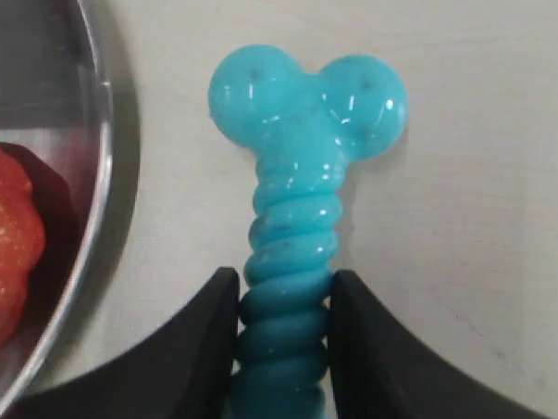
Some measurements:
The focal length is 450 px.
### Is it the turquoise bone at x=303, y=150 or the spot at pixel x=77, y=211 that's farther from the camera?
the spot at pixel x=77, y=211

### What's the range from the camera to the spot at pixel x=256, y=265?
11.4 cm

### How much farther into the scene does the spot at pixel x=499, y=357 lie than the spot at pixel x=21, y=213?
2.1 cm

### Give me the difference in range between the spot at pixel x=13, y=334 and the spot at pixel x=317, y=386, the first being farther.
3.0 cm

